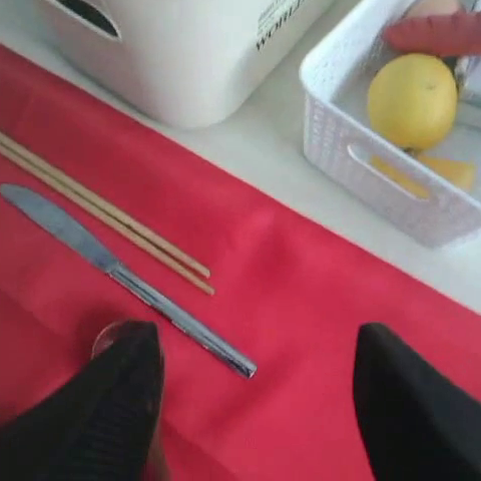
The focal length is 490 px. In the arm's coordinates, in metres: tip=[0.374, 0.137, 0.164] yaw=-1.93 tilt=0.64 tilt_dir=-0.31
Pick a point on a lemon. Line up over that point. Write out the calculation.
Lemon: pixel (413, 100)
Going straight down, the gripper lands at: (261, 362)
Gap right in the image ≈ 0.091 m
Gap up in the image ≈ 0.155 m
Image right, in the arm's axes = (cos(yaw), sin(yaw)) = (cos(-1.93), sin(-1.93)) = (-0.352, -0.936)
Image up, in the arm's axes = (-sin(yaw), cos(yaw)) = (0.936, -0.352)
Move = gap right · image right + gap up · image up = 0.091 · (-0.352, -0.936) + 0.155 · (0.936, -0.352) = (0.113, -0.140) m
Goal = tip + move = (0.374, 0.137) + (0.113, -0.140) = (0.487, -0.003) m
Length of the move = √(0.113² + (-0.140)²) = 0.180 m
Lined up before moving (within 0.02 m)? 0.180 ≥ 0.02, so no
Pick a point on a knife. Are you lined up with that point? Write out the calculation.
Knife: pixel (128, 280)
Going straight down, the gripper lands at: (261, 362)
Gap right in the image ≈ -0.084 m
Gap up in the image ≈ 0.048 m
Image right, in the arm's axes = (cos(yaw), sin(yaw)) = (cos(-1.93), sin(-1.93)) = (-0.352, -0.936)
Image up, in the arm's axes = (-sin(yaw), cos(yaw)) = (0.936, -0.352)
Move = gap right · image right + gap up · image up = -0.084 · (-0.352, -0.936) + 0.048 · (0.936, -0.352) = (0.074, 0.062) m
Goal = tip + move = (0.374, 0.137) + (0.074, 0.062) = (0.448, 0.199) m
Length of the move = √(0.074² + 0.062²) = 0.097 m
Lined up (within 0.02 m)? 0.097 ≥ 0.02, so no
